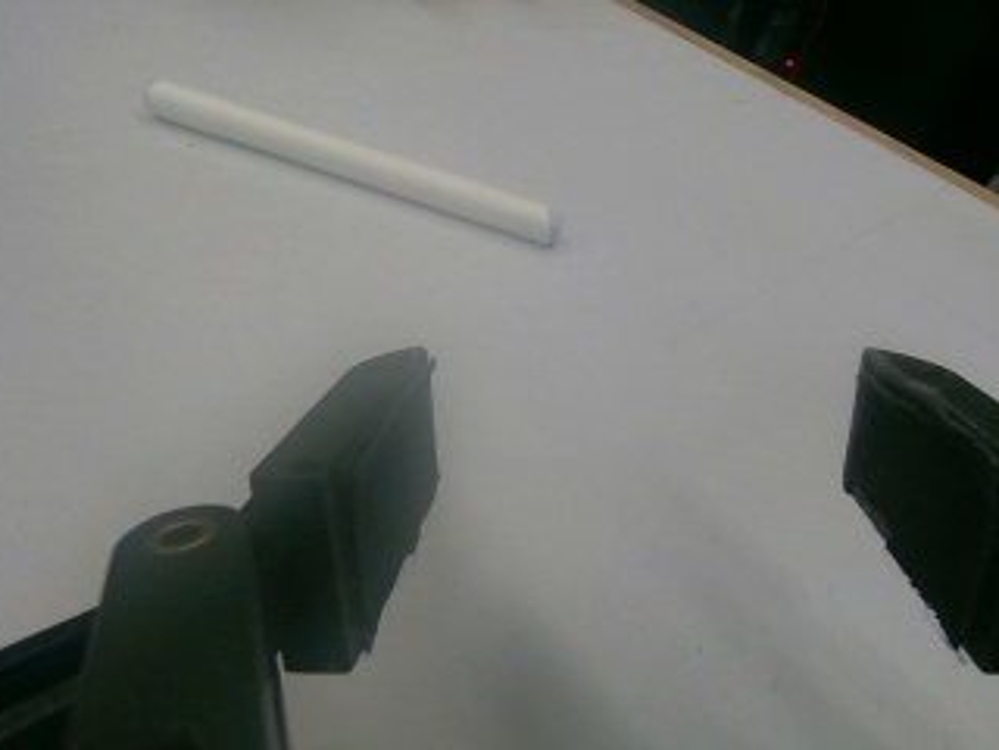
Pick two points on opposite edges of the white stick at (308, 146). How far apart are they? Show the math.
Actual size ~ 14.5 cm
Edges: (146, 93), (555, 228)
Apparent size = sqrt((555 - 146)**2 + (228 - 93)**2) = 431 px
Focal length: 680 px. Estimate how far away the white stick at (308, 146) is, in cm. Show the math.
Depth = focal length * actual size / apparent size = 680 * 14.5 / 431 = 22.9 cm
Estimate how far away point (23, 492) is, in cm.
12.7
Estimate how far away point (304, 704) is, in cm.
11.3
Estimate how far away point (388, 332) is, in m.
0.183
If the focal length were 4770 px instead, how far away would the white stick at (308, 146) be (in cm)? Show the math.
Depth = focal length * actual size / apparent size = 4770 * 14.5 / 431 = 160.5 cm
